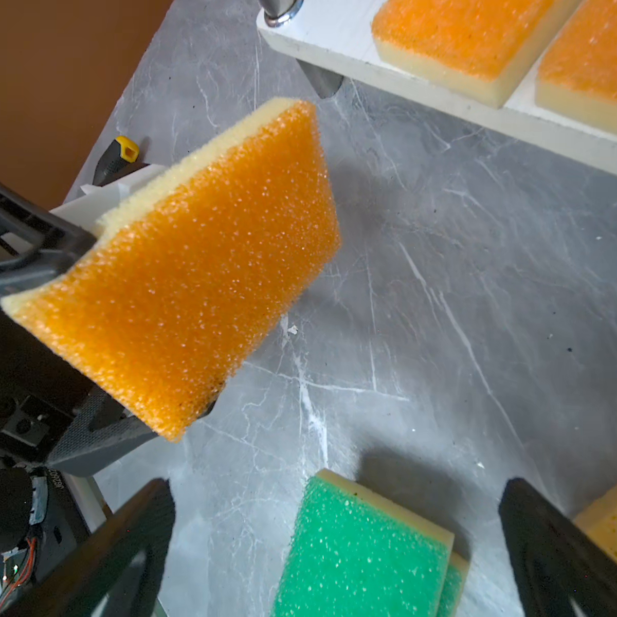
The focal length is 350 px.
[request] If the picture were reflected across its vertical centre line, is the orange sponge at 471,46 then to the left or right of the green sponge at 368,560?
[reply] left
[request] Reading the photo left to right like a line of English text, do you come to the orange-topped sponge at 206,253 before or after the photo's centre?
[reply] before
[request] Turning the picture 90 degrees clockwise into portrait, which half would hold the orange-topped sponge at 206,253, the top or bottom?
[reply] top
[request] Calling sorted(objects, key=lambda o: o.y) on pixel coordinates with y pointing down, which is last, the green sponge at 368,560 or the orange sponge at 471,46?
[reply] the green sponge
[request] Between the green sponge at 368,560 and the orange sponge at 471,46, which has the smaller pixel column number, counting from the image's left edge: the orange sponge at 471,46 or the green sponge at 368,560?
[reply] the green sponge
